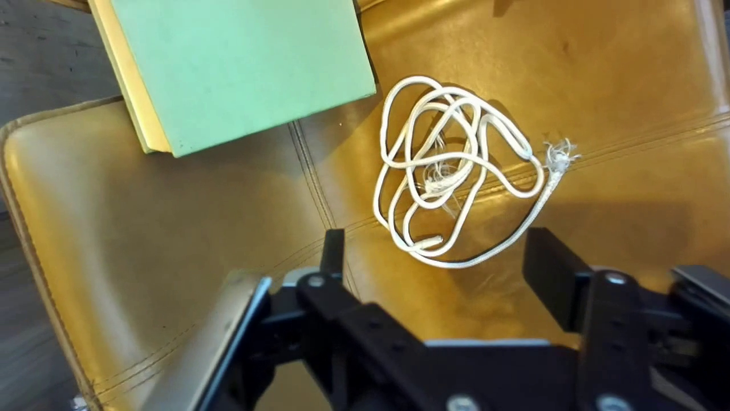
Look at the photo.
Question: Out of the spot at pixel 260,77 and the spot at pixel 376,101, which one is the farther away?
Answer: The spot at pixel 376,101

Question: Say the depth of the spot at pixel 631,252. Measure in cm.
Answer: 41 centimeters

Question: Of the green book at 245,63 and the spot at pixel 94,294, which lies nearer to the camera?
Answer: The spot at pixel 94,294

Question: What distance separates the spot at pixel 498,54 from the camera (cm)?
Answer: 41 centimeters

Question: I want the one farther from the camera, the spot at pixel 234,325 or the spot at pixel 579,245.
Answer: The spot at pixel 579,245

